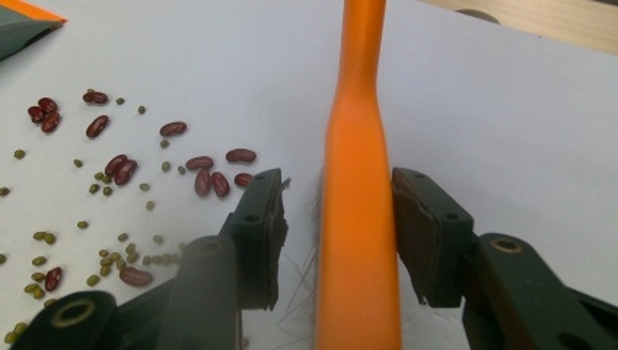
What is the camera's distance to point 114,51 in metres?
0.237

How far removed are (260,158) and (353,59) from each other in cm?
10.4

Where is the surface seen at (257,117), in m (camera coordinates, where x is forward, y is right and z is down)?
(0.202, -0.032, -0.037)

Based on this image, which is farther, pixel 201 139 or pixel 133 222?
pixel 201 139

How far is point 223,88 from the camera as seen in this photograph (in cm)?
21.5

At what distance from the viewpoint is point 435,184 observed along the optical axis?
0.089 metres

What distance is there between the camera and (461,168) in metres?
0.180

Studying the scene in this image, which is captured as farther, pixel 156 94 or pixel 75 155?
pixel 156 94

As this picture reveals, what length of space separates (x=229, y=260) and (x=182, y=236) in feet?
0.363

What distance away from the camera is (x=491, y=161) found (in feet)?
0.596

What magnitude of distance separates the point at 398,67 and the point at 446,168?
83mm

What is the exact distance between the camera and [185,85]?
21.7cm

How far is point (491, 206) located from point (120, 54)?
10.64 inches

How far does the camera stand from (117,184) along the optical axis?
179 mm

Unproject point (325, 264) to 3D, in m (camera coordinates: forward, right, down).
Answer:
(0.081, 0.005, 0.023)

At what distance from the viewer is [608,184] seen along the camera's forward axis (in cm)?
17.3

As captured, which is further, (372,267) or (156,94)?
(156,94)

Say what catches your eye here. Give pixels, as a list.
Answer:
- brush handle [357, 181]
